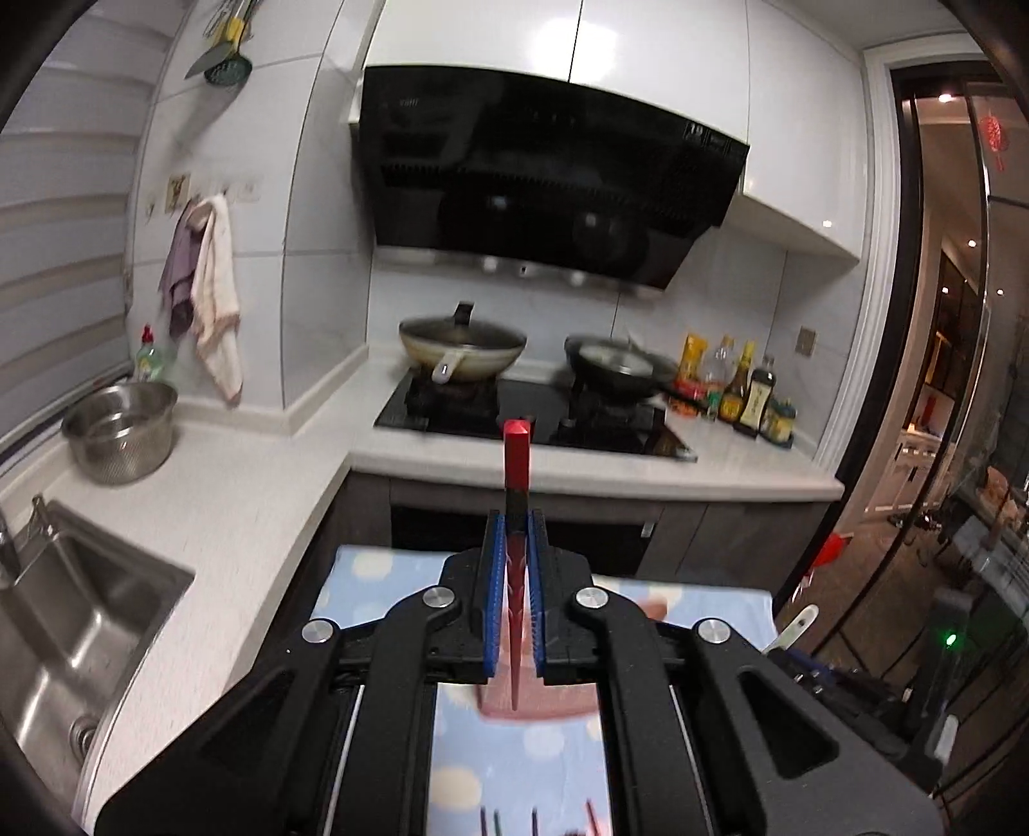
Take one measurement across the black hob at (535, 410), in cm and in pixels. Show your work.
Real span ≈ 71.1 cm
Endpoints: (392, 394), (665, 425)
Span in pixels = √((665 − 392)² + (425 − 394)²) = 275 px
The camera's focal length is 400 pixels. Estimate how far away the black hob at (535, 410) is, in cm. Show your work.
Depth = focal length × real span / span in pixels = 400 × 71.1 / 275 = 103.4 cm
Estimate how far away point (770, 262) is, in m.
1.17
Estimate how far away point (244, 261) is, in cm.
55.5
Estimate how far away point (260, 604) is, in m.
0.35
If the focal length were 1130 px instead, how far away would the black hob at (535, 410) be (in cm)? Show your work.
Depth = focal length × real span / span in pixels = 1130 × 71.1 / 275 = 292.2 cm
